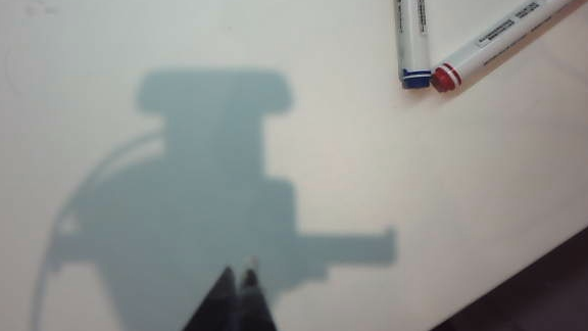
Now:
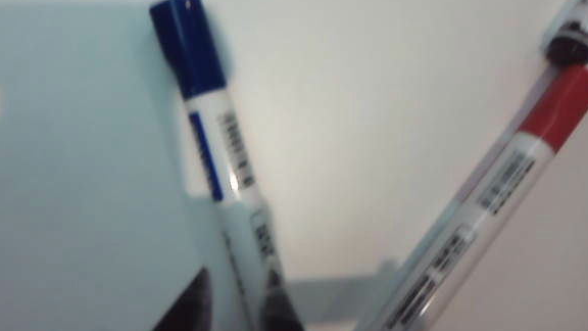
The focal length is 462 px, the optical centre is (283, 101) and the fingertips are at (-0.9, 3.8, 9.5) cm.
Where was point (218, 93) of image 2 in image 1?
out of view
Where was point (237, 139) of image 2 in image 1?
out of view
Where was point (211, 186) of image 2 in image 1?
out of view
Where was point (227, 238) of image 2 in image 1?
out of view
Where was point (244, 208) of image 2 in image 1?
out of view
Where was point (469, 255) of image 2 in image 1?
[539, 13]
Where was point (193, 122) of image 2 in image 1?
out of view
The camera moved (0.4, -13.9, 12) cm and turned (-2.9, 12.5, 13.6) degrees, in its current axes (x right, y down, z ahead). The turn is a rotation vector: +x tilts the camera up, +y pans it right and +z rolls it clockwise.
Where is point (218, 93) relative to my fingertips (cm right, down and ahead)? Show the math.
Match in image 1: out of view, so can't triangulate
Estimated depth ≈ 14.7 cm
Right of the camera = (x − centre x) × depth ÷ focal length = (218 − 283) × 14.7 ÷ 462 = -2.1 cm
Down from the camera = (y − centre y) × depth ÷ focal length = (93 − 101) × 14.7 ÷ 462 = -0.3 cm
From the fingertips = (right, down, depth) − fingertips = (-2.1, -0.3, 14.7) − (-0.9, 3.8, 9.5) = (-1.2, -4.1, 5.2) cm
Between the fingers? no
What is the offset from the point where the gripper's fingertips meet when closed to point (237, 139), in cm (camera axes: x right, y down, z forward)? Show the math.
Match in image 1: out of view, so can't triangulate
Estimated depth ≈ 14.9 cm
Right of the camera = (x − centre x) × depth ÷ focal length = (237 − 283) × 14.9 ÷ 462 = -1.5 cm
Down from the camera = (y − centre y) × depth ÷ focal length = (139 − 101) × 14.9 ÷ 462 = 1.2 cm
From the fingertips = (right, down, depth) − fingertips = (-1.5, 1.2, 14.9) − (-0.9, 3.8, 9.5) = (-0.6, -2.6, 5.4) cm
Between the fingers? no
